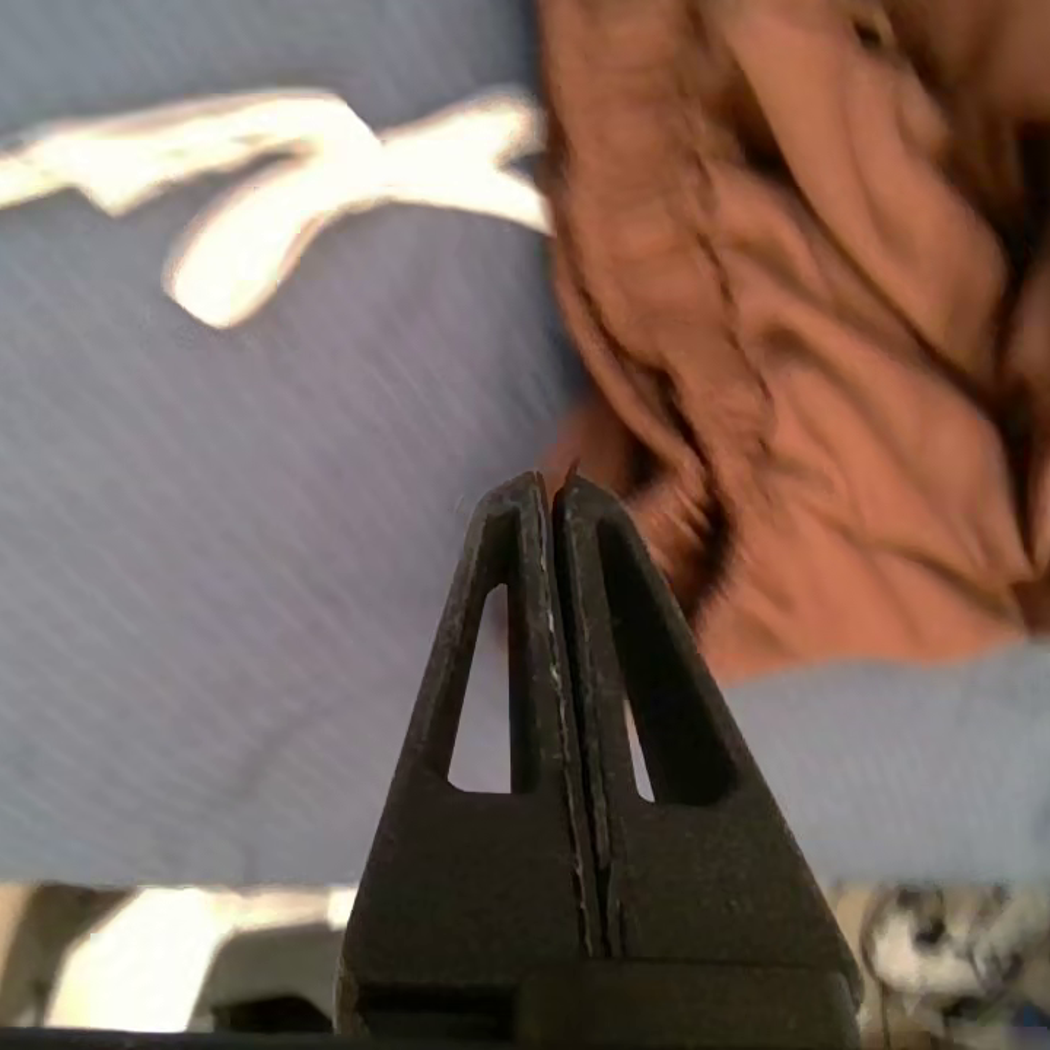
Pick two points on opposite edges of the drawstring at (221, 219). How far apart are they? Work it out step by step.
Actual size ≈ 5.5 cm
Edge pixels: (200, 98), (239, 322)
Size in the image = √((239 - 200)² + (322 - 98)²) = 227 px
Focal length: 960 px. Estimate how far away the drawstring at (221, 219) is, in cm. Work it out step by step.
Depth = focal length × actual size / size in the image = 960 × 5.5 / 227 = 23.3 cm
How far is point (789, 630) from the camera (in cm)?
27.1
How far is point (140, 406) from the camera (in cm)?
25.1
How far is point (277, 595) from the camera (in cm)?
28.0
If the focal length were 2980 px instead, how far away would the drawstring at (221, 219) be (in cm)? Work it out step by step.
Depth = focal length × actual size / size in the image = 2980 × 5.5 / 227 = 72.2 cm
